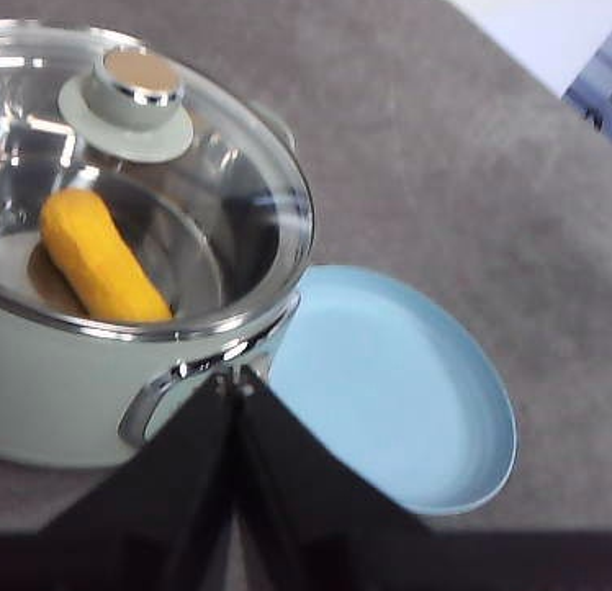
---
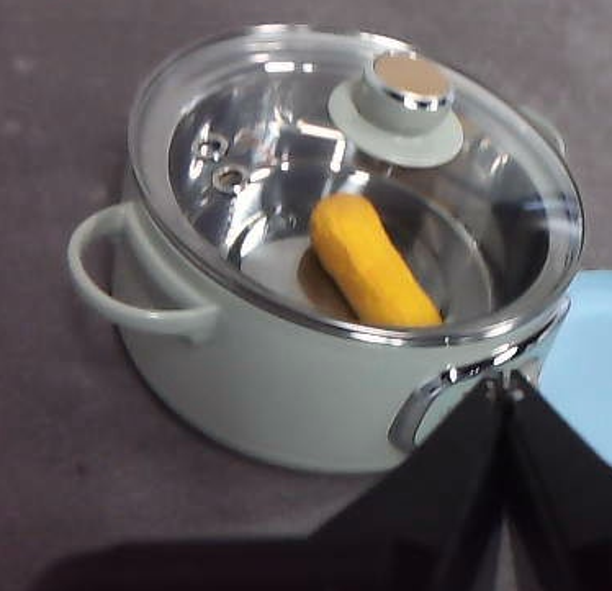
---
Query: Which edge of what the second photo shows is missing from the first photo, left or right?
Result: left
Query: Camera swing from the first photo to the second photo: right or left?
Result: left
